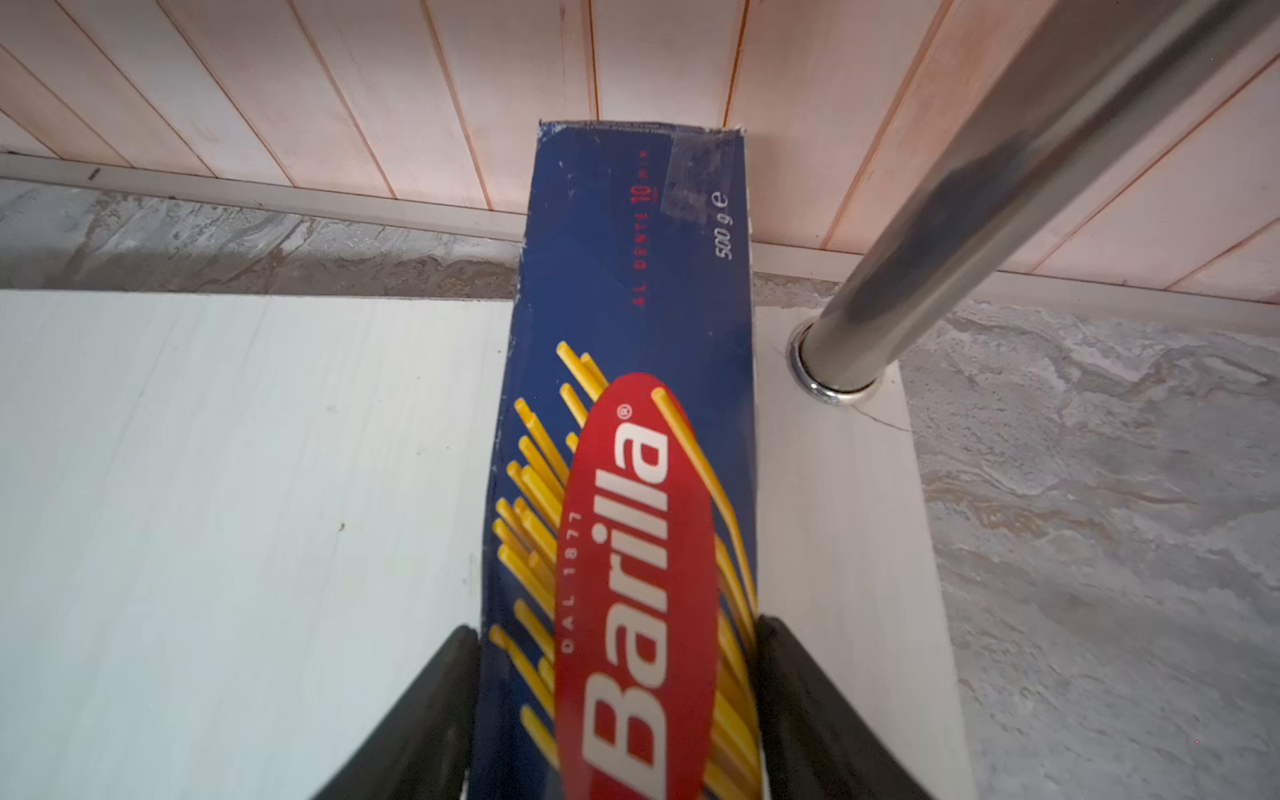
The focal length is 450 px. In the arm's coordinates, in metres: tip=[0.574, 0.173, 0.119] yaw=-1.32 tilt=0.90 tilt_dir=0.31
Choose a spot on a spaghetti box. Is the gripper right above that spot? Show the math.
Spaghetti box: pixel (624, 277)
Where the gripper would land: (604, 647)
Offset right in the image ≈ 0.006 m
Offset up in the image ≈ 0.084 m
Image right, in the arm's axes = (cos(yaw), sin(yaw)) = (cos(-1.32), sin(-1.32)) = (0.248, -0.969)
Image up, in the arm's axes = (-sin(yaw), cos(yaw)) = (0.969, 0.248)
Move = offset right × image right + offset up × image up = 0.006 × (0.248, -0.969) + 0.084 × (0.969, 0.248) = (0.083, 0.015) m
Target = tip + move = (0.574, 0.173) + (0.083, 0.015) = (0.657, 0.188) m
Length of the move = √(0.083² + 0.015²) = 0.084 m
Lined up (within 0.02 m)? 0.084 ≥ 0.02, so no
